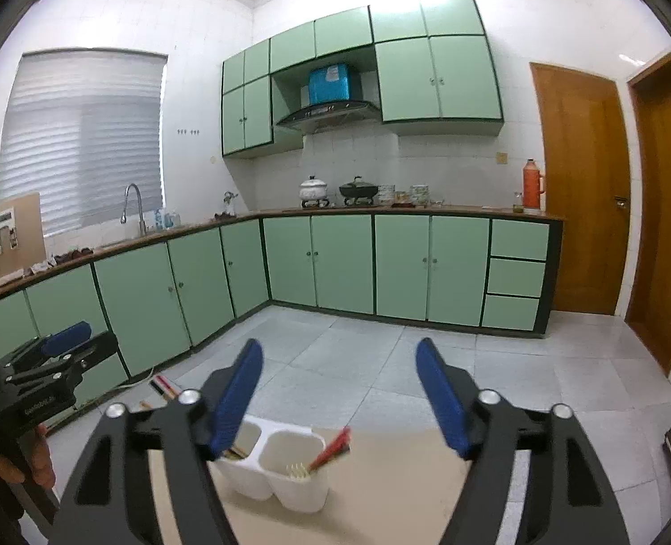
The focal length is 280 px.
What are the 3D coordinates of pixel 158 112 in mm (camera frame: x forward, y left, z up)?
(1595, 1443, 1304)

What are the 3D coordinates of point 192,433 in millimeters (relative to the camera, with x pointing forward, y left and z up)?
(67, 46, -51)

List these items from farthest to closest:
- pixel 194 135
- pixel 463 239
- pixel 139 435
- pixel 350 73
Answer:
pixel 194 135, pixel 350 73, pixel 463 239, pixel 139 435

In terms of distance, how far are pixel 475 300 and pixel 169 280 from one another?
1.854 metres

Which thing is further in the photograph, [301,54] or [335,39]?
[301,54]

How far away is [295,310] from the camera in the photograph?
86.82 inches

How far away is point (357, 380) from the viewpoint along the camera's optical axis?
131.1cm

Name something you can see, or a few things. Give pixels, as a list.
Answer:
- holder (290, 470)

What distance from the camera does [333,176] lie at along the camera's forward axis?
7.633 ft

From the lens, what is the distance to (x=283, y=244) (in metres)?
2.101

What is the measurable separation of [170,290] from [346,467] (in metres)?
1.471

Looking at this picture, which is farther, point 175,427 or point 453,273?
point 453,273

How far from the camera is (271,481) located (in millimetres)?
245

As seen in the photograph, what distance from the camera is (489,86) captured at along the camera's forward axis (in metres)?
1.181

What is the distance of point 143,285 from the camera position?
1257 millimetres

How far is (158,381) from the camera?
0.846 feet

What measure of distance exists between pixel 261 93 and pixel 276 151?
2.020 feet

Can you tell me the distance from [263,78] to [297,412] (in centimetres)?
244.7
